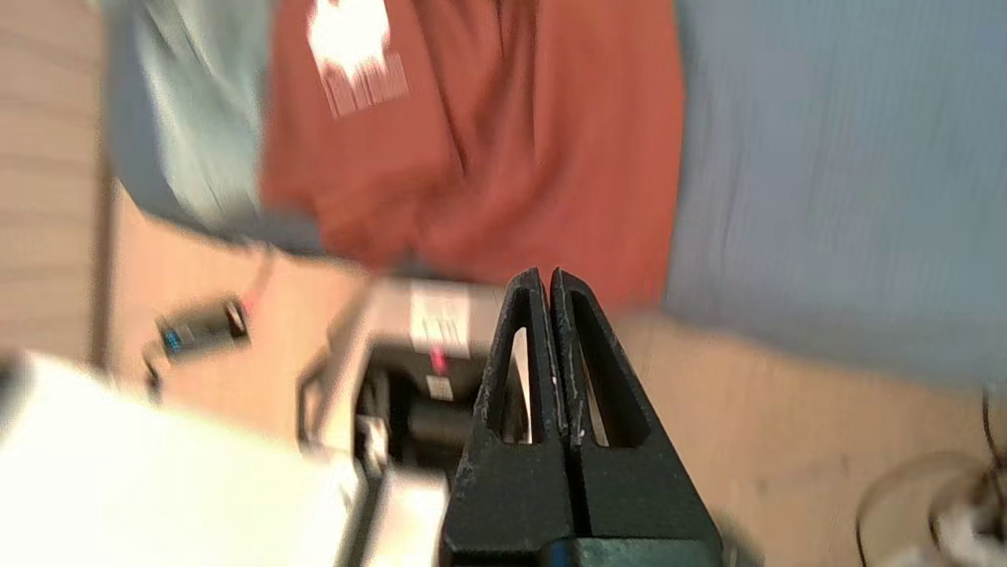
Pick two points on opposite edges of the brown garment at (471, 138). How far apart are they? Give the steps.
Real span ≈ 36.0 cm
Edge pixels: (268, 121), (679, 156)
Span in the image = √((679 - 268)² + (156 - 121)²) = 412 px
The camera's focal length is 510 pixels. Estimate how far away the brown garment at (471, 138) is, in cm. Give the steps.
Distance = focal length · real span / span in the image = 510 · 36.0 / 412 = 44.6 cm
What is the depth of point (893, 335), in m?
0.398
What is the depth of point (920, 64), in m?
0.374
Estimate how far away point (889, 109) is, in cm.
38.0
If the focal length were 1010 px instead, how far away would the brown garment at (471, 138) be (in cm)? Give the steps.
Distance = focal length · real span / span in the image = 1010 · 36.0 / 412 = 88.3 cm
